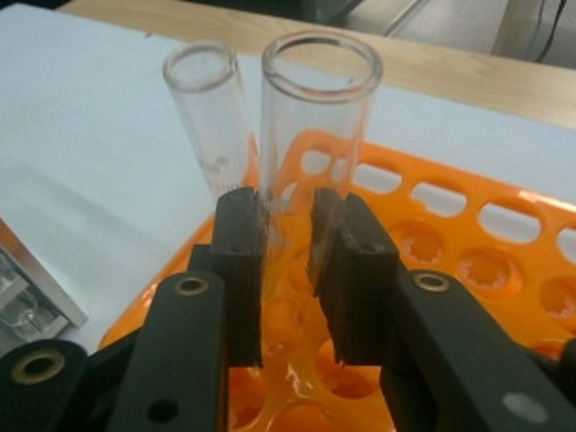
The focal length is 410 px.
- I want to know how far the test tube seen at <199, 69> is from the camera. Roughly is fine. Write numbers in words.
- Eight centimetres
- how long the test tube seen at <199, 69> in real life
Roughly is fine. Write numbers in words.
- Three centimetres
